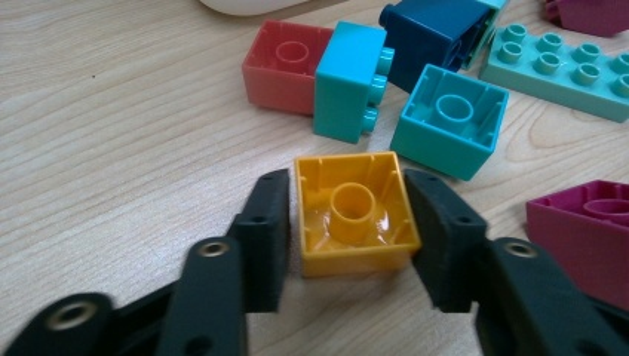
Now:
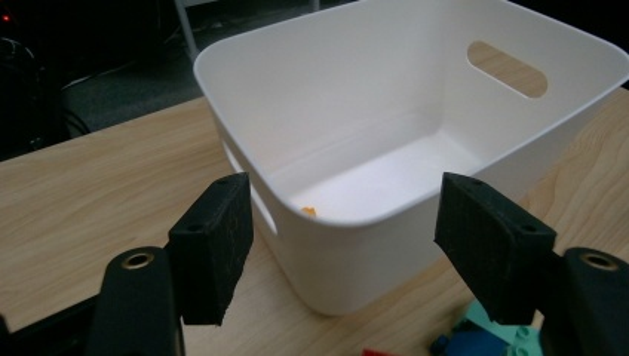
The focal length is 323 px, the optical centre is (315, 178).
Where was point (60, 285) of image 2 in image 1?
out of view
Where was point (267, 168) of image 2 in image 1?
out of view
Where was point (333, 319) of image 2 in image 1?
[238, 31]
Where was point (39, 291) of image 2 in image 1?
out of view
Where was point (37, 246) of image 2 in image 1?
out of view
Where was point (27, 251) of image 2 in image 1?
out of view
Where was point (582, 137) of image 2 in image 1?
out of view
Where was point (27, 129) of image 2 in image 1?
out of view
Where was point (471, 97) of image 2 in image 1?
out of view
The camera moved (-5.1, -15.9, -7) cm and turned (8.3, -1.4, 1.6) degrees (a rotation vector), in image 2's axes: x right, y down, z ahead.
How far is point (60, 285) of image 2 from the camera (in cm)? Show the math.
In image 1: out of view, so can't triangulate
Depth ≈ 26.5 cm
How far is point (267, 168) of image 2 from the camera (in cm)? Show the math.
In image 1: out of view, so can't triangulate
Depth ≈ 32.7 cm
